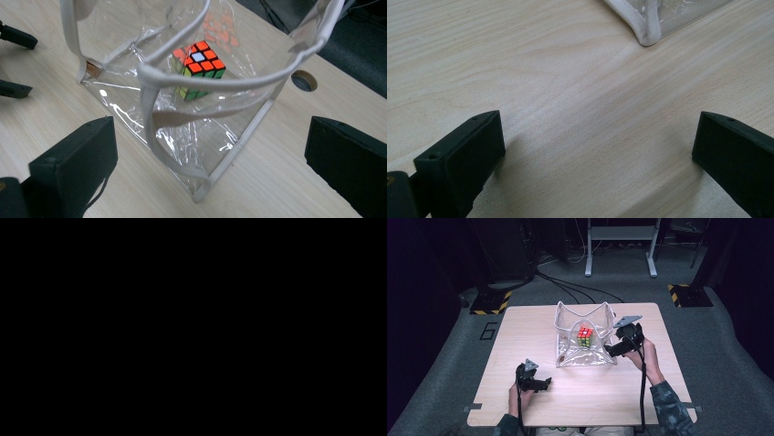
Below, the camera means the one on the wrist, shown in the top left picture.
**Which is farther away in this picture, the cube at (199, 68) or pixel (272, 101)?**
pixel (272, 101)

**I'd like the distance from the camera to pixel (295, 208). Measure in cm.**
25

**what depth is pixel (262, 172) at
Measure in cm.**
27

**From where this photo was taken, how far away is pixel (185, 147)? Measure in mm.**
272

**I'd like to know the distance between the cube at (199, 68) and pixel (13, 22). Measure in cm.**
34

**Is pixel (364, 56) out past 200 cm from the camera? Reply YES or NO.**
NO

